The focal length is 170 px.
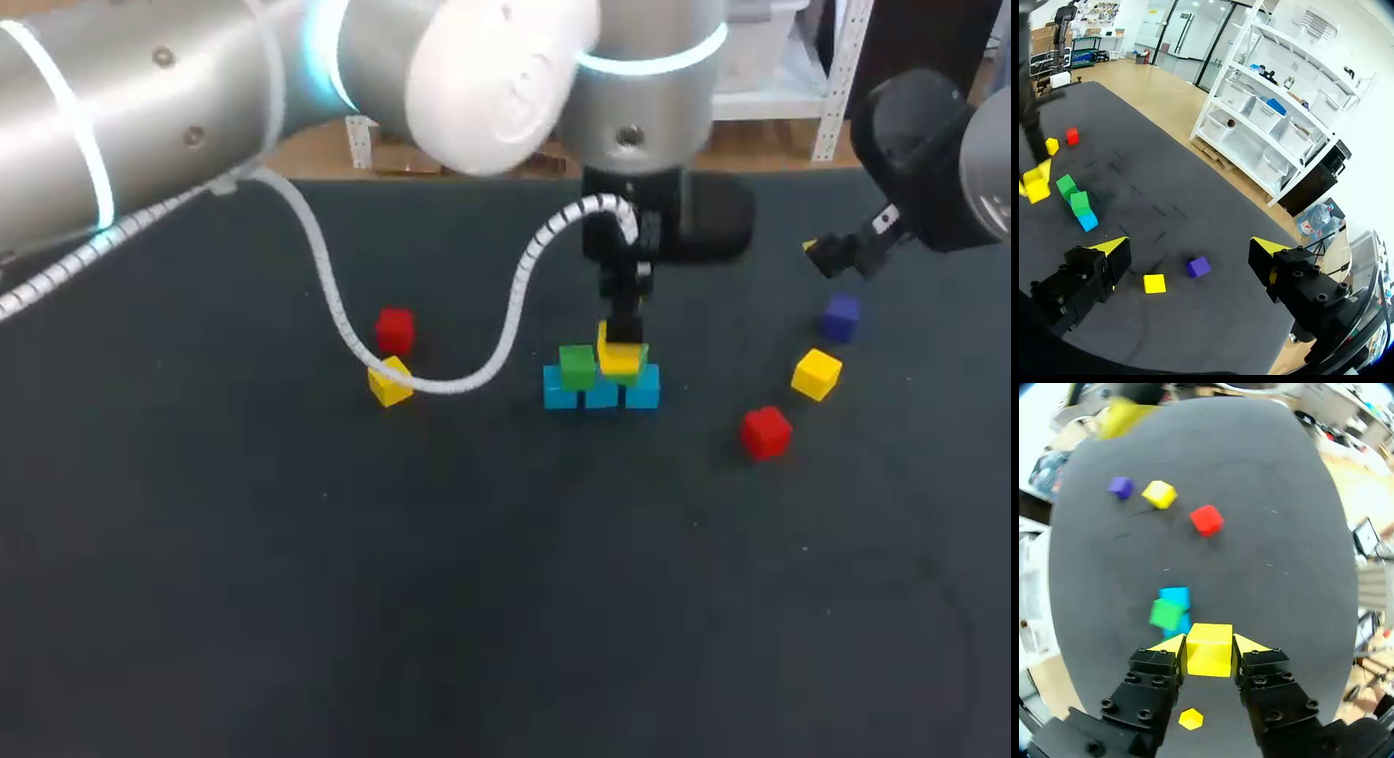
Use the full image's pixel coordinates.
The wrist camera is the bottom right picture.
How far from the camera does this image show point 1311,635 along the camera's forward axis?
221 mm

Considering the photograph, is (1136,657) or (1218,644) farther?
(1218,644)

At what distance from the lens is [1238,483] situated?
24.5 cm

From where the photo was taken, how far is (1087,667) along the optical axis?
9.54 inches

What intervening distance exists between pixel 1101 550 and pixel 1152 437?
10.54 inches

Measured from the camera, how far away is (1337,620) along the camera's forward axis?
0.22 m

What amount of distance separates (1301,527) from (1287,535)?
32mm

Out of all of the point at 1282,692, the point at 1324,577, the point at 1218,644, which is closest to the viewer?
the point at 1282,692

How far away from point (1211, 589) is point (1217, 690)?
0.585 feet

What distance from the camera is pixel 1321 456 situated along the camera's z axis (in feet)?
0.79

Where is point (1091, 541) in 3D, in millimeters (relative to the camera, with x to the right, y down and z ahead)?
(-222, -57, 257)

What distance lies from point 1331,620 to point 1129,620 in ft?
1.15

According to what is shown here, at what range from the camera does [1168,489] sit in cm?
22.0

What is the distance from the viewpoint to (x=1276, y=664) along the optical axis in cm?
6.5

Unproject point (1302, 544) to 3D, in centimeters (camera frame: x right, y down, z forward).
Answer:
(15.5, -4.3, 23.3)

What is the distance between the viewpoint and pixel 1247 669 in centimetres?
6.7

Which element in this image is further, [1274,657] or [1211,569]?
[1211,569]
